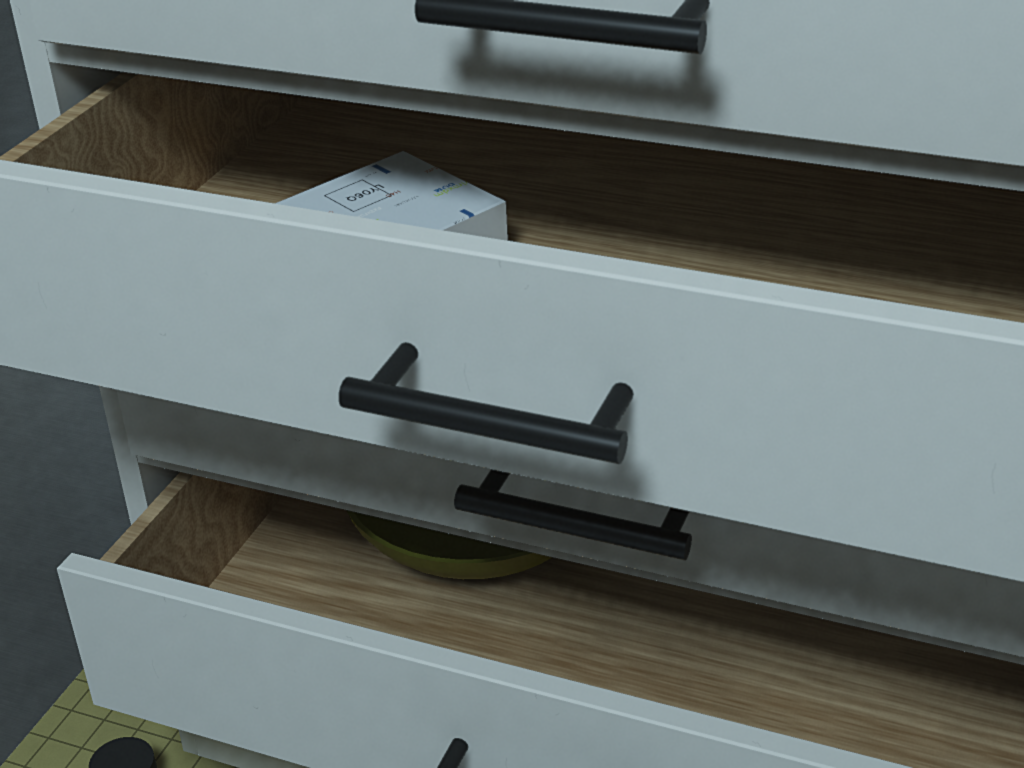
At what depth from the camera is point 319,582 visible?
0.85 meters

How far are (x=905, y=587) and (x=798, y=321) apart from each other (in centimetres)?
19.2

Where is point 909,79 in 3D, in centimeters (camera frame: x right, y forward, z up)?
(13.2, 52.1, 10.1)

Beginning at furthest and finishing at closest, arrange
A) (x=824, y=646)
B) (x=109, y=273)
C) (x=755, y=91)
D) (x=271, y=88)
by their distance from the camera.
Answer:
(x=824, y=646) → (x=271, y=88) → (x=109, y=273) → (x=755, y=91)

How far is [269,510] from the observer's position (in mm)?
902

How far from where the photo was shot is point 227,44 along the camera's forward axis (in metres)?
0.62

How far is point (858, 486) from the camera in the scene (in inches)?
20.35

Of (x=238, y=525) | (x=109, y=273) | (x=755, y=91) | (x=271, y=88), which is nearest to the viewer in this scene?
(x=755, y=91)

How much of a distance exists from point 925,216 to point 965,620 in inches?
7.51

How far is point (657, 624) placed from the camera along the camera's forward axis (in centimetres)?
81.3

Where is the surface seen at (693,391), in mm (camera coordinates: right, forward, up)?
(60, 521, -2)

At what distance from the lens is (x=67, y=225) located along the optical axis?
1.932 feet

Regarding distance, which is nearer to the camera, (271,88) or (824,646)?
(271,88)

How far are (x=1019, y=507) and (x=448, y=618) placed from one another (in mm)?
388

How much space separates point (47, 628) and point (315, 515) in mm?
1272

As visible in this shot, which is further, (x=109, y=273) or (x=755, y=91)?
(x=109, y=273)

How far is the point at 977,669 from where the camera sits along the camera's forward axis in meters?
0.78

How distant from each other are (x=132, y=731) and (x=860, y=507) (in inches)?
22.14

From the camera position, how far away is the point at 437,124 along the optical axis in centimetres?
82.0

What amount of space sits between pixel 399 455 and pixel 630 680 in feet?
0.58

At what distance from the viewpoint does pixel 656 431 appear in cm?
53.6

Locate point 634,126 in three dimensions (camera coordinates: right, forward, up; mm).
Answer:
(46, 583, 96)

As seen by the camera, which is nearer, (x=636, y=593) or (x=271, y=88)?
(x=271, y=88)
